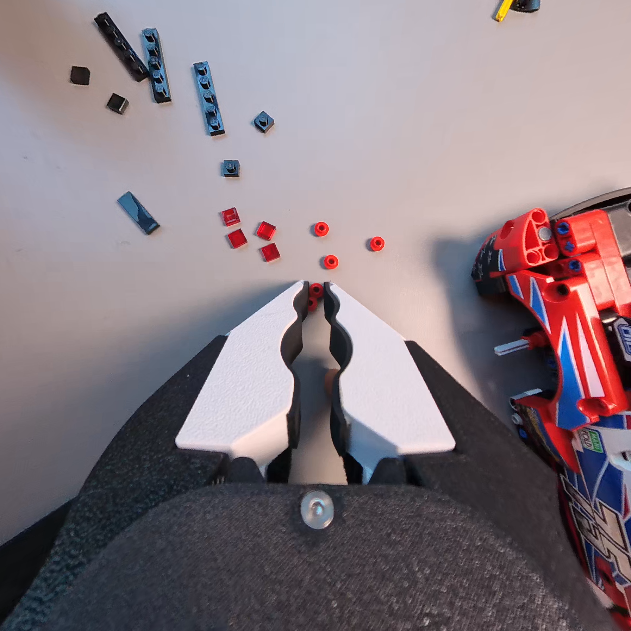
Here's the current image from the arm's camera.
By my estimate, point 63,202 is 6 inches from the camera.
Point 63,202 and point 252,44 sit about 5 inches from each other.
From the lens, point 565,315 is about 4 inches away.
Comparing point 333,115 with point 566,243, the object at greater depth is point 333,115.
The depth of point 252,44 is 6 inches.
From where the picture was taken, point 20,547 is about 5 inches away.
By my estimate, point 170,405 is 3 inches from the camera.
